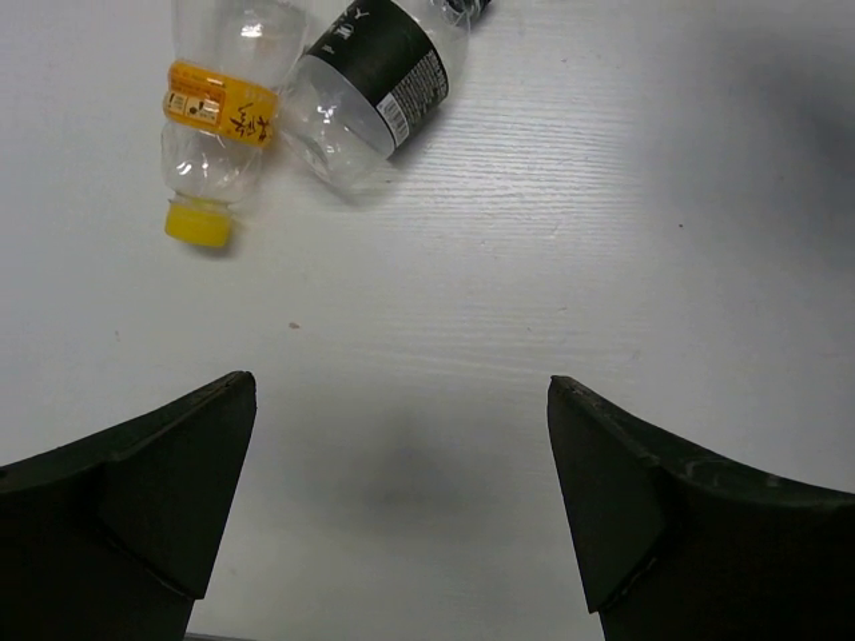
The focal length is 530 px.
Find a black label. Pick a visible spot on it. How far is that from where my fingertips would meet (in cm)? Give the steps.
Where the fingertips would meet: at (398, 384), depth ≈ 14.9 cm
Black label: at (376, 46), depth ≈ 23.7 cm
Ahead = object depth - fingertip depth = 23.7 - 14.9 = 8.8 cm
Right of the fingertips ≈ -1.3 cm
Down from the fingertips ≈ -14.4 cm
Distance = sqrt(ahead^2 + right^2 + down^2) = sqrt(8.8^2 + (-1.3)^2 + (-14.4)^2) = 16.9 cm
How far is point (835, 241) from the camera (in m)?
0.28
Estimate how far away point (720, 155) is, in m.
0.28
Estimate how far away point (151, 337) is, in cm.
32.3
